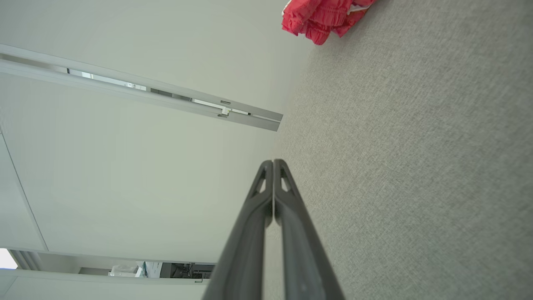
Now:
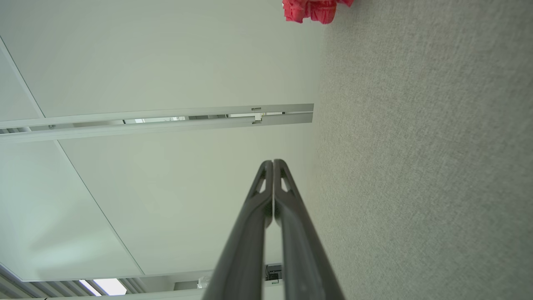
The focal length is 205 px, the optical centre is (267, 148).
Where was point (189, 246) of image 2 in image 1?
[112, 228]
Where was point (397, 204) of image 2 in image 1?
[337, 215]
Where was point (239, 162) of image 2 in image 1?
[192, 151]
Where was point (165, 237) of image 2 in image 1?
[85, 213]
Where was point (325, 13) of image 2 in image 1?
[319, 35]
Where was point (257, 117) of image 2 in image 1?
[224, 111]
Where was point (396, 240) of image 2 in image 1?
[330, 247]
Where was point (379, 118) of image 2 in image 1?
[340, 139]
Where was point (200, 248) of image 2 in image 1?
[123, 233]
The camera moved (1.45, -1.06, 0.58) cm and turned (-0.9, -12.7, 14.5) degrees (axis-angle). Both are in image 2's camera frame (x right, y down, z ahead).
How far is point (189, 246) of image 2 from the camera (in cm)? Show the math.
Same point in image 1: (112, 228)
Lens distortion: small
Corrected for the turn = (112, 228) rotated by (0.9, 12.7, -14.5) degrees = (195, 242)
Shift in x = 195 - 189 = 6 px, too small to triangulate
Depth ≈ 109.6 cm
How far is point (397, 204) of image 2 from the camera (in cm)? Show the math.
Same point in image 1: (337, 215)
Lens distortion: small
Corrected for the turn = (337, 215) rotated by (0.9, 12.7, -14.5) degrees = (409, 191)
Shift in y = 191 - 204 = -13 px
Pixels from centre = 191 - 148 = 43 px
Depth = (focal length × move down - pixels from centre × move ahead) / shift = (205 × (-1.06) - 43 × 0.58) / (-13) = (-217.3 - 24.94) / (-13) = -242.24 / (-13) = 18.6 cm
